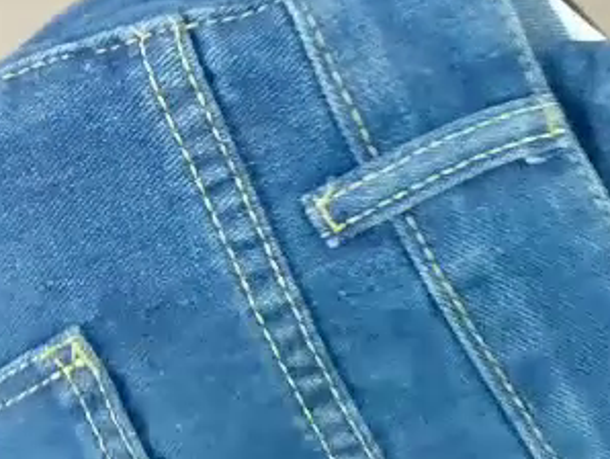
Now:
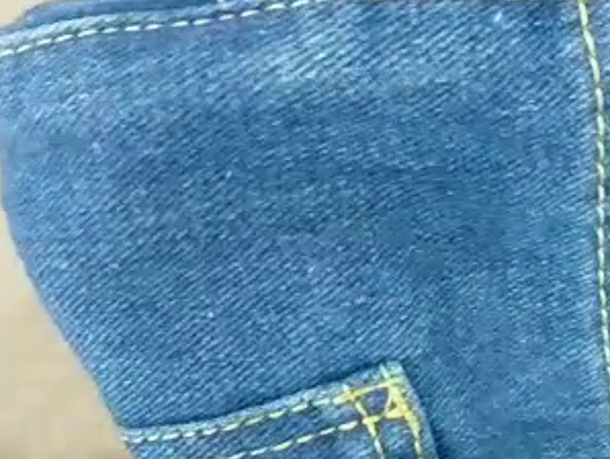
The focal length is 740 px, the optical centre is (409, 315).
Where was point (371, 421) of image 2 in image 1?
[67, 370]
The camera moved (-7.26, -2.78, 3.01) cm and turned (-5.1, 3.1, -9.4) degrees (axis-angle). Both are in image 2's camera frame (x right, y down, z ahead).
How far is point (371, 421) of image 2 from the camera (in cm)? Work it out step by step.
In image 1: (67, 370)
Lens distortion: too large to triangulate
Depth ≈ 10.8 cm
